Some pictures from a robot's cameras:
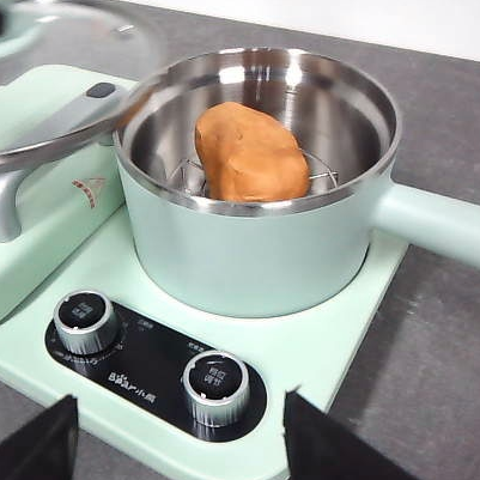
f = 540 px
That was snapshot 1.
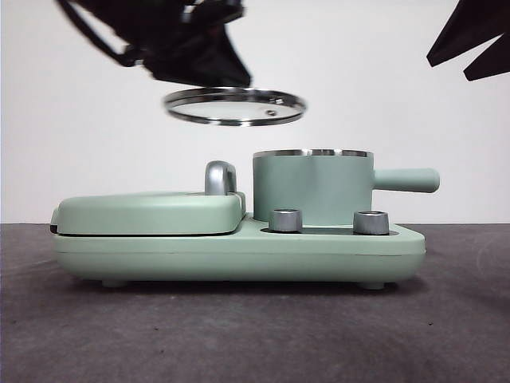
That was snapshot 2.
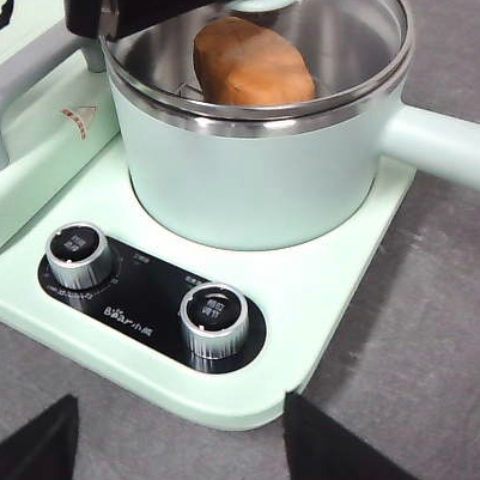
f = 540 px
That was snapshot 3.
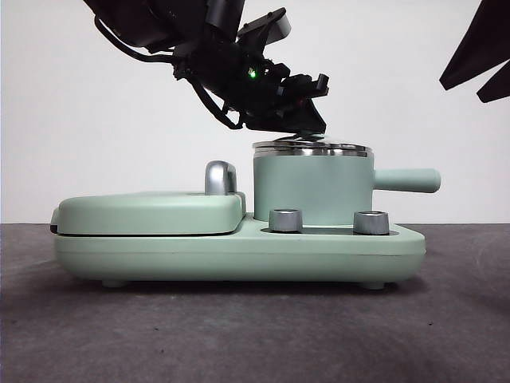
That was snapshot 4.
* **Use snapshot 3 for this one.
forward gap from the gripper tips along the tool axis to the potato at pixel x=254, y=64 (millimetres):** 190
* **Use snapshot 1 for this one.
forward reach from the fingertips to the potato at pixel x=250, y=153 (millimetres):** 188
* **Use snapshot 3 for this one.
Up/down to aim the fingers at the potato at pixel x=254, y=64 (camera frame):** up
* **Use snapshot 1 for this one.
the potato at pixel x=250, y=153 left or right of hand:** right
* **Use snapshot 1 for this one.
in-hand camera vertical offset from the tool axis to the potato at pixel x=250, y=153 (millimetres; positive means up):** 32
